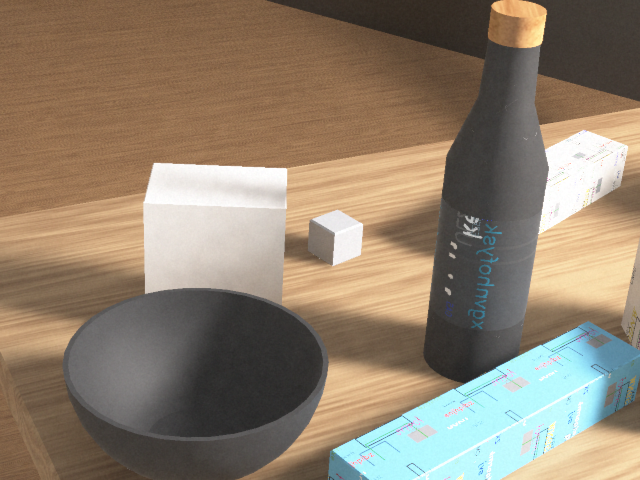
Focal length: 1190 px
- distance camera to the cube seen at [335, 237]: 0.841 metres
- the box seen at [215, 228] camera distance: 0.730 metres
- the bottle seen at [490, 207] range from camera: 0.678 metres
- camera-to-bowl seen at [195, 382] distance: 0.706 metres
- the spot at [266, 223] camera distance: 0.729 metres
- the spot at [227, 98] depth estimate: 3.377 metres
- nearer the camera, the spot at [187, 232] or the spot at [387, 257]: the spot at [187, 232]
